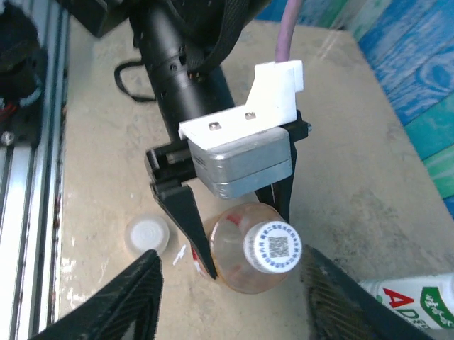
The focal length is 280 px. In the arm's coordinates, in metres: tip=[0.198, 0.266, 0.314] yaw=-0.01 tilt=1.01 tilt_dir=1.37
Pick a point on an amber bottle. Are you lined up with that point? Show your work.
Amber bottle: pixel (237, 265)
Where the gripper would land if lowered vertically: (163, 303)
Error right in the image: about 0.032 m
Error up in the image: about 0.014 m
Image right, in the arm's axes = (cos(yaw), sin(yaw)) = (cos(-0.01), sin(-0.01)) = (1.000, -0.010)
Image up, in the arm's axes = (-sin(yaw), cos(yaw)) = (0.010, 1.000)
Move = error right * image right + error up * image up = 0.032 * (1.000, -0.010) + 0.014 * (0.010, 1.000) = (0.032, 0.014) m
New position = tip + move = (0.198, 0.266) + (0.032, 0.014) = (0.230, 0.280) m
Length of the move = sqrt(0.032^2 + 0.014^2) = 0.035 m
Lined up (within 0.02 m)? 0.035 >= 0.02, so no
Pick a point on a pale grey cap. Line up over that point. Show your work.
Pale grey cap: pixel (147, 235)
Where the gripper would land if lowered vertically: (163, 303)
Error right in the image: about -0.032 m
Error up in the image: about 0.080 m
Image right, in the arm's axes = (cos(yaw), sin(yaw)) = (cos(-0.01), sin(-0.01)) = (1.000, -0.010)
Image up, in the arm's axes = (-sin(yaw), cos(yaw)) = (0.010, 1.000)
Move = error right * image right + error up * image up = -0.032 * (1.000, -0.010) + 0.080 * (0.010, 1.000) = (-0.031, 0.080) m
New position = tip + move = (0.198, 0.266) + (-0.031, 0.080) = (0.167, 0.346) m
Length of the move = sqrt((-0.031)^2 + 0.080^2) = 0.086 m
Lined up already (within 0.02 m)? 0.086 >= 0.02, so no
